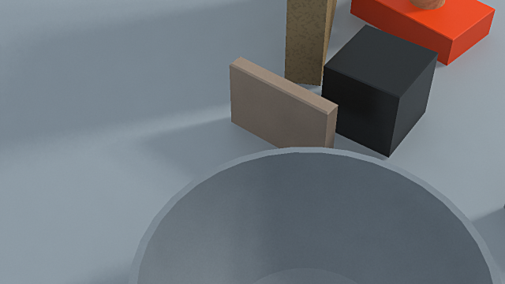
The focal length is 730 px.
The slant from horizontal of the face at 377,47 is 0°.
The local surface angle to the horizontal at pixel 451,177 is 0°.
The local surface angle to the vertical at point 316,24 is 0°.
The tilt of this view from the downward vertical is 45°.
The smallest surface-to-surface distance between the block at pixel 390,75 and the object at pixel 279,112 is 0.7 inches.
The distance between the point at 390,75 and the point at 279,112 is 2.1 inches.
